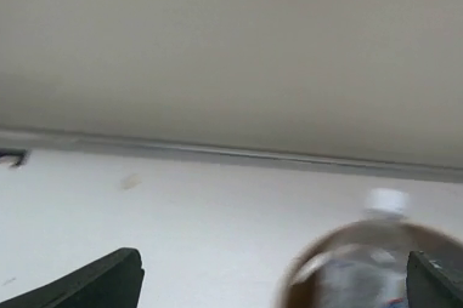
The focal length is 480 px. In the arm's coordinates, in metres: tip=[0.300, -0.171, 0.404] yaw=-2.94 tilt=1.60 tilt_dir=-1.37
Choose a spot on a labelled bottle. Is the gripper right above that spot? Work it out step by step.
Labelled bottle: pixel (349, 297)
Spot straight below the gripper: below the image
Offset right in the image: about 0.077 m
Offset up in the image: about 0.083 m
Image right, in the arm's axes = (cos(yaw), sin(yaw)) = (cos(-2.94), sin(-2.94)) = (-0.980, -0.200)
Image up, in the arm's axes = (-sin(yaw), cos(yaw)) = (0.200, -0.980)
Move = offset right * image right + offset up * image up = 0.077 * (-0.980, -0.200) + 0.083 * (0.200, -0.980) = (-0.059, -0.097) m
Goal = tip + move = (0.300, -0.171) + (-0.059, -0.097) = (0.241, -0.268) m
Distance to move = sqrt((-0.059)^2 + (-0.097)^2) = 0.114 m
Lined up (within 0.02 m)? 0.114 >= 0.02, so no
